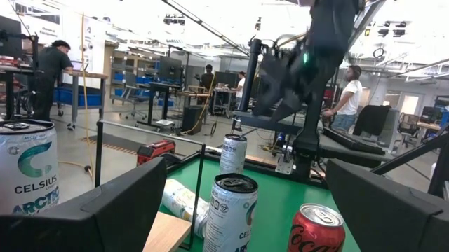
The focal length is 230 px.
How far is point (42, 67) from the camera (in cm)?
308.2
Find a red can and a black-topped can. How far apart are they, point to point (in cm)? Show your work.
Red can: pixel (317, 232), depth ≈ 27.5 cm
Black-topped can: pixel (234, 188), depth ≈ 26.2 cm
Gap in the image plane ≈ 11.6 cm
Depth gap = 27.5 - 26.2 = 1.3 cm
Straight-line distance = sqrt(gap in the image plane^2 + depth gap^2) = sqrt(11.6^2 + 1.3^2) = 11.7 cm
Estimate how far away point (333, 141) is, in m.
1.21
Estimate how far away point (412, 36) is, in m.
4.34
